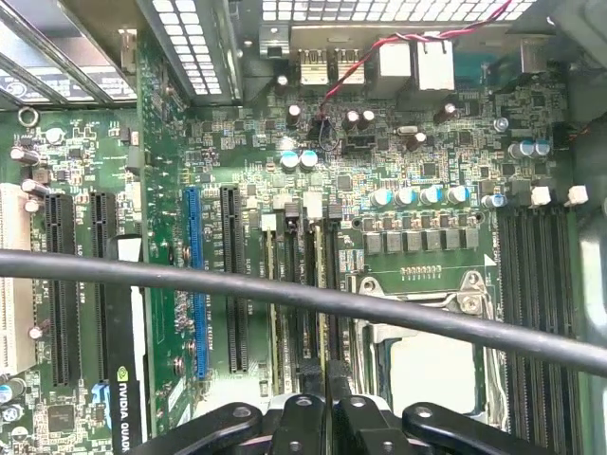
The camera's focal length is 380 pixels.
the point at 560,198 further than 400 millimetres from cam no
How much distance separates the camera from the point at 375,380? approx. 189 millimetres
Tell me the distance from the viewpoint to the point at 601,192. approx. 192 millimetres
